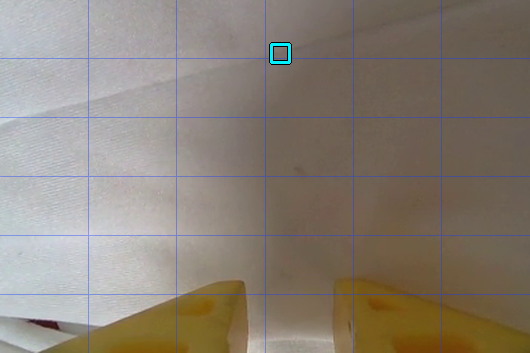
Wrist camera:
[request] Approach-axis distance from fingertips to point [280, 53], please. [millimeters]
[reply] 14
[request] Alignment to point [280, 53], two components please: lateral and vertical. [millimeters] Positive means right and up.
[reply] [-2, +43]
